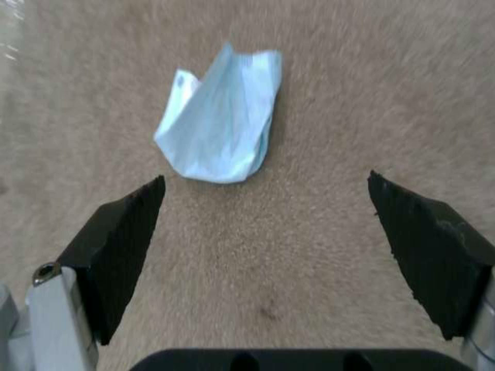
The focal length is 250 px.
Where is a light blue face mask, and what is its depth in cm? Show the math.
Pixel: (212, 133)
Edges: (168, 101), (270, 122)
Size in pixels = √((270 - 168)² + (122 - 101)²) = 104 px
Real size ≈ 9.5 cm
Distance from the camera = focal length × real size / size in pixels = 250 × 9.5 / 104 = 22.8 cm
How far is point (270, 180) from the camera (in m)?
0.226
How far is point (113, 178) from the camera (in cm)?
23.9
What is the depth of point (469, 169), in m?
0.213
